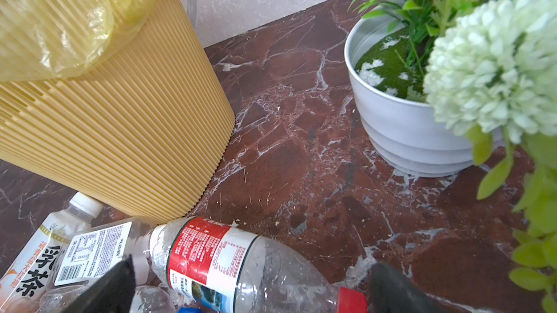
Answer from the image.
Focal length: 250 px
**What is the forward (approach-axis) distance from the jaw tips to the flower pot at x=414, y=142 in centimeters?**
9.4 centimetres.

**to point at the flower pot at x=414, y=142 how must the gripper move in left right and up down
[centimeters]**
12.3 centimetres to the right / 0.1 centimetres up.

**How far should the hand move laterally to line up with the bottle at x=240, y=272 in centimeters?**
0.5 centimetres to the left.

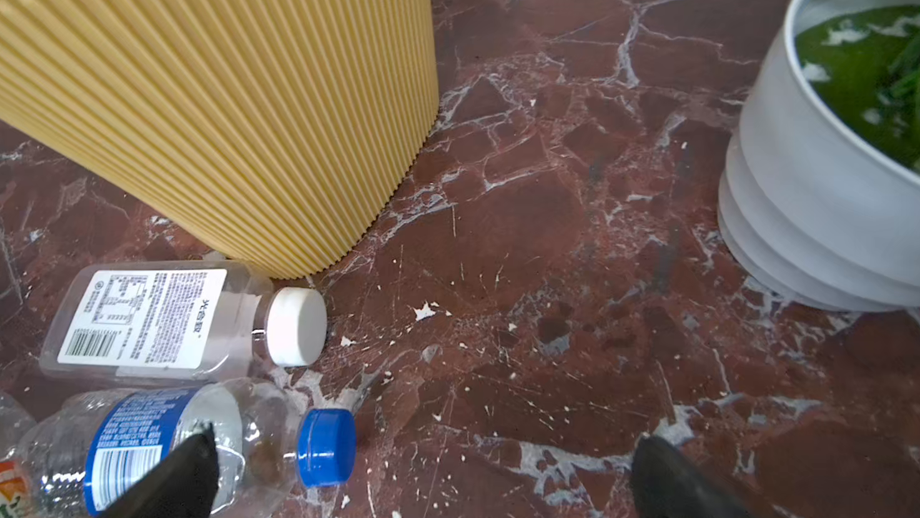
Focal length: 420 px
**What is the forward (approach-axis) distance from the jaw tips to the white plant pot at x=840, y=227 in centimeters?**
7.2 centimetres.

**to point at the white plant pot how must the gripper move in left right and up down
[centimeters]**
15.6 centimetres to the right / 1.4 centimetres up.

**How far should the hand move laterally to line up with the blue screw cap in centimeters?**
4.0 centimetres to the left.

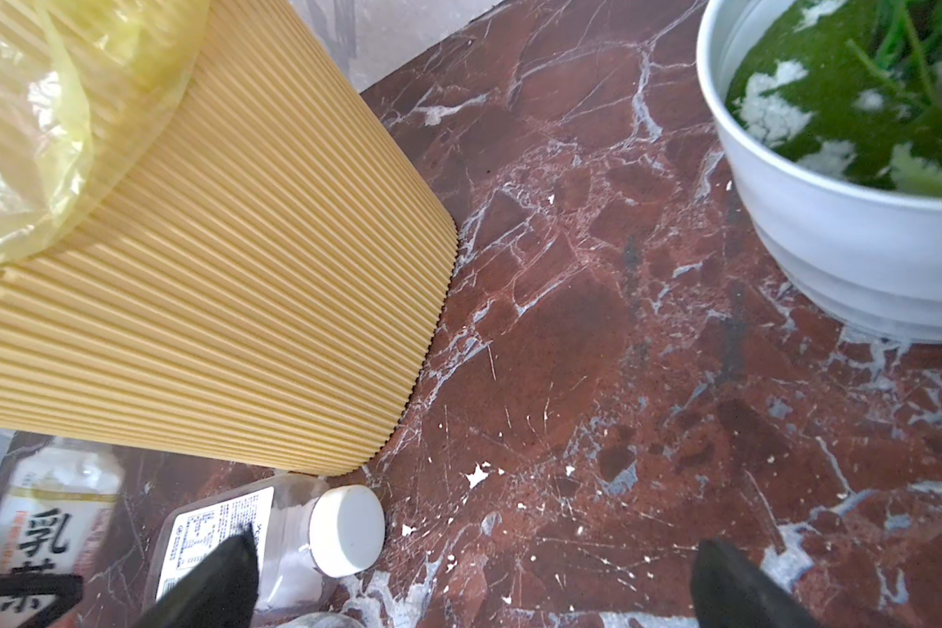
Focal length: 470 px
**What is the forward (approach-axis) distance from the jaw tips to the potted plant in centimeters?**
8.2 centimetres.

**to point at the potted plant how must the gripper move in left right and up down
[centimeters]**
13.2 centimetres to the right / 7.6 centimetres up.

